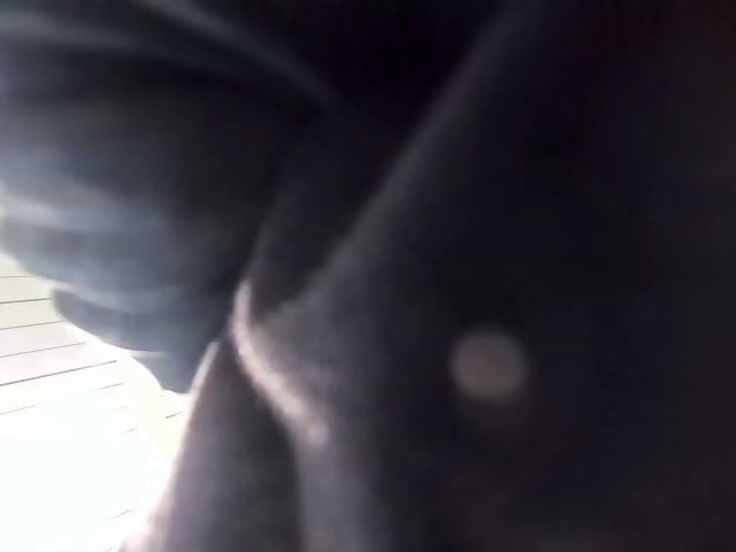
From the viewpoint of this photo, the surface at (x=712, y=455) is 3.5 cm away.
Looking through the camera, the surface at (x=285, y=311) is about 6.0 cm away.
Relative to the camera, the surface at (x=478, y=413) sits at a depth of 4.3 cm.
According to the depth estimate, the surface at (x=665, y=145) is 4.6 cm from the camera.
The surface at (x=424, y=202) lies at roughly 5.4 cm from the camera.
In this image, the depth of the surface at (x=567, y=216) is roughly 4.7 cm.
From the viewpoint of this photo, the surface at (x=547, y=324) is 4.6 cm away.
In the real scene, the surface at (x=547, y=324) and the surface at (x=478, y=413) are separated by 1.5 cm, point to point.
